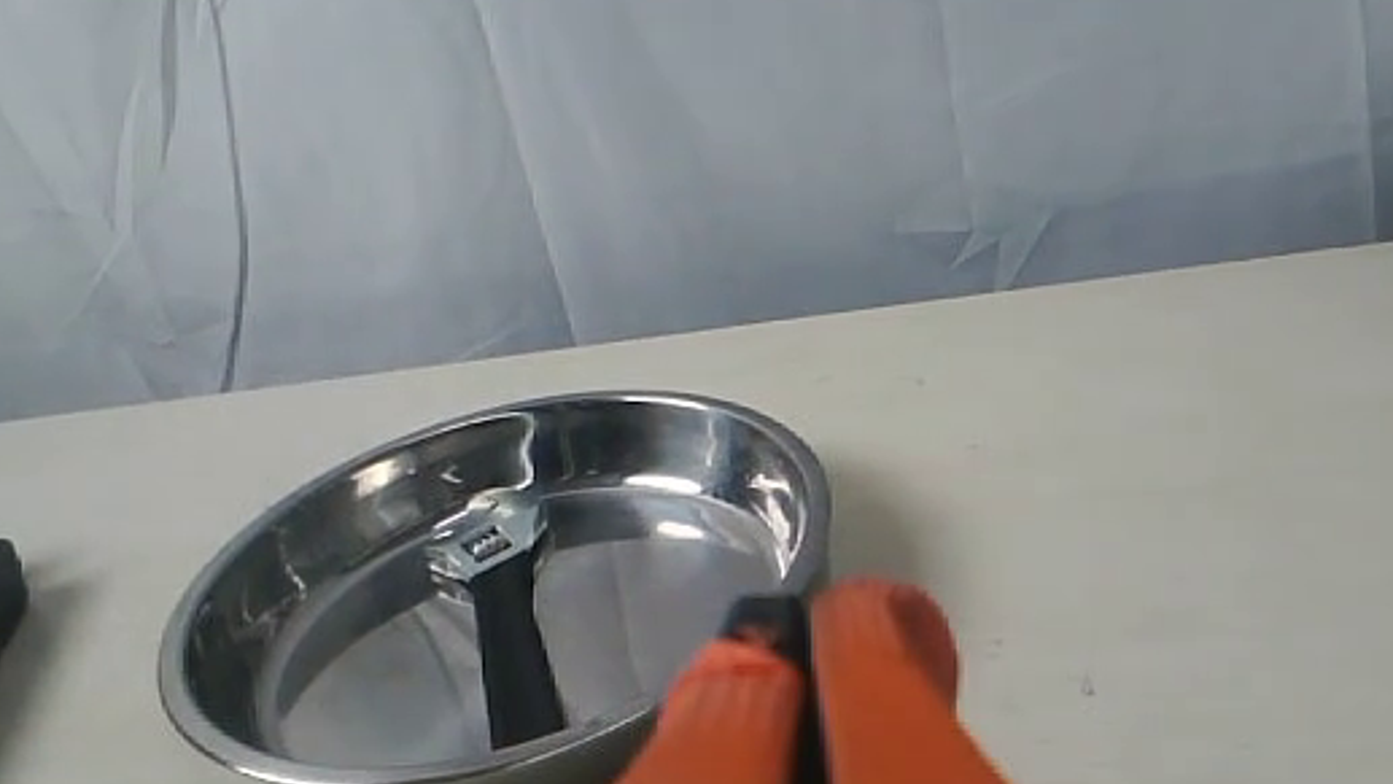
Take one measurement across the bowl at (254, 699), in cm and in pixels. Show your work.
Physical size ≈ 21.5 cm
Opposite edges: (164, 712), (827, 514)
Size in the image = √((827 - 164)² + (712 - 514)²) = 692 px
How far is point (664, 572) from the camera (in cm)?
50.3
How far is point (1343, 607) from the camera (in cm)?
42.3
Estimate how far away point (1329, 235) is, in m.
0.750
